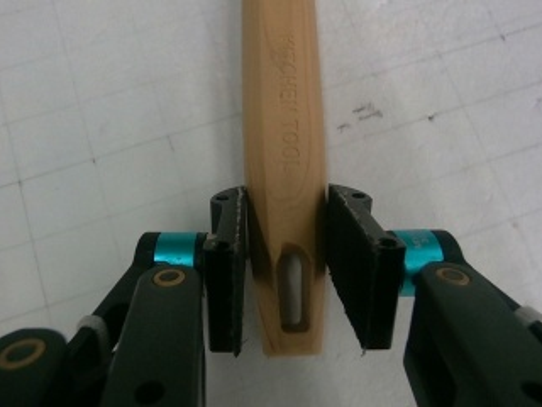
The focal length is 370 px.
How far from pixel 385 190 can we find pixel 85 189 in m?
0.092

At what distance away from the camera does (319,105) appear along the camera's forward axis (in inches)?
3.61

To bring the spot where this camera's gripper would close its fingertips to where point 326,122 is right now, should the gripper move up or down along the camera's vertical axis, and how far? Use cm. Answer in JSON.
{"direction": "up", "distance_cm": 3.2}

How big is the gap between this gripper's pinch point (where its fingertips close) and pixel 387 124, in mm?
48

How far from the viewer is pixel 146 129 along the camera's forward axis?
11.4 centimetres

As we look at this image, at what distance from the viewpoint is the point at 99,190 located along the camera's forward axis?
110 mm

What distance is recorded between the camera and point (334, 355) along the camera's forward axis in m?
0.106

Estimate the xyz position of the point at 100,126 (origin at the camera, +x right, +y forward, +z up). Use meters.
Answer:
(-0.054, 0.114, 0.025)

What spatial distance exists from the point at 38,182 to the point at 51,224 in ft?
0.047

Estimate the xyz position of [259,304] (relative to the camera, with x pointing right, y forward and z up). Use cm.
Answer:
(-0.3, 8.4, -2.3)

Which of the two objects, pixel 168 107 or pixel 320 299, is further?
pixel 168 107

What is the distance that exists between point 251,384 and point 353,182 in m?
0.066

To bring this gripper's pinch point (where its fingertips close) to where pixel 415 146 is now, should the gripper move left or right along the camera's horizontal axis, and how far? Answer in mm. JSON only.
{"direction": "right", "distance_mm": 44}

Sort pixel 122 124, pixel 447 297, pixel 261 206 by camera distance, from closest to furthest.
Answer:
pixel 447 297
pixel 261 206
pixel 122 124

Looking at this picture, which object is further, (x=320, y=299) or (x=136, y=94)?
(x=136, y=94)

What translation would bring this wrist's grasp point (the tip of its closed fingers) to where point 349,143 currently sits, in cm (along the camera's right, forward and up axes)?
(2.3, 0.5, 2.5)

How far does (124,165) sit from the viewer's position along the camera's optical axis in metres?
0.112

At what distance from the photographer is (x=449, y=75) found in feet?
0.409

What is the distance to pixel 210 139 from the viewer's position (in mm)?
115

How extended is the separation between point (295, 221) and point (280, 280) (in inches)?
0.56

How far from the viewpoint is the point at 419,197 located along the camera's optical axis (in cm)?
11.6

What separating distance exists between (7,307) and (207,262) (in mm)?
77

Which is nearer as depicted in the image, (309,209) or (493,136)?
(309,209)

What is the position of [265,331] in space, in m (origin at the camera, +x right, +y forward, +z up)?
(-0.001, 0.084, -0.029)

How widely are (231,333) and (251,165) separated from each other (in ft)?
0.131

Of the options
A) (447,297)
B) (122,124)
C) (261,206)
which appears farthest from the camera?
(122,124)

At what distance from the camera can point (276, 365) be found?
10.5cm
